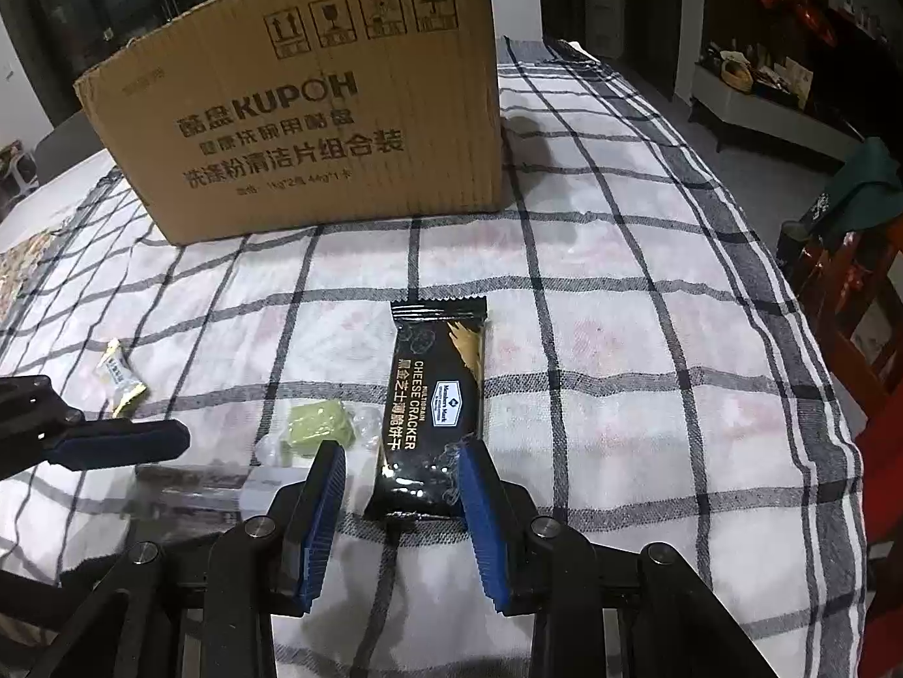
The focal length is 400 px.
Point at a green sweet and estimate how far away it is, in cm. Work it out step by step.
Position in the image: (317, 426)
Opposite edges: (285, 436), (350, 418)
Apparent size = √((350 - 285)² + (436 - 418)²) = 67 px
Real size ≈ 2.6 cm
Distance = focal length × real size / apparent size = 400 × 2.6 / 67 = 15.5 cm
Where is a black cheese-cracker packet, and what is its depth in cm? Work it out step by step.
Position in the image: (434, 408)
Opposite edges: (386, 403), (480, 415)
Apparent size = √((480 - 386)² + (415 - 403)²) = 95 px
Real size ≈ 3.5 cm
Distance = focal length × real size / apparent size = 400 × 3.5 / 95 = 14.7 cm
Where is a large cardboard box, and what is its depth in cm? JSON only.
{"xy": [317, 122], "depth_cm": 17.3}
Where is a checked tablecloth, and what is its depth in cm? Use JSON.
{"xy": [623, 299], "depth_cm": 16.6}
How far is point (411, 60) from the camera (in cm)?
14.2
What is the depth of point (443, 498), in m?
0.126
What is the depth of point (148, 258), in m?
0.263
